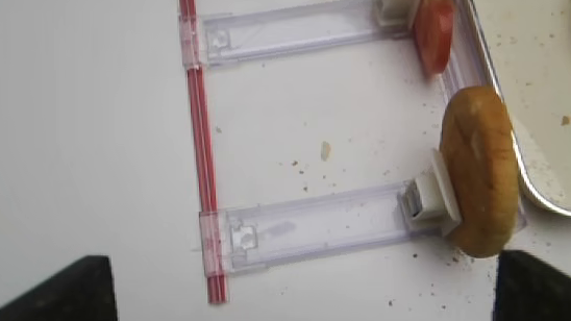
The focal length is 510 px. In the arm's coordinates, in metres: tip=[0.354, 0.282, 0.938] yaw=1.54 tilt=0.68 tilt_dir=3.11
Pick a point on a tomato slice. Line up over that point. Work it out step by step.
Tomato slice: pixel (433, 22)
Going straight down, the gripper lands at: (303, 315)
Error right in the picture: about 0.077 m
Error up in the picture: about 0.161 m
Picture right, in the arm's axes = (cos(yaw), sin(yaw)) = (cos(1.54), sin(1.54)) = (0.031, 1.000)
Picture up, in the arm's axes = (-sin(yaw), cos(yaw)) = (-1.000, 0.031)
Move = error right * picture right + error up * picture up = 0.077 * (0.031, 1.000) + 0.161 * (-1.000, 0.031) = (-0.159, 0.082) m
Target = tip + move = (0.354, 0.282) + (-0.159, 0.082) = (0.195, 0.364) m
Length of the move = sqrt((-0.159)^2 + 0.082^2) = 0.179 m
Already lined up (within 0.02 m)? 0.179 >= 0.02, so no
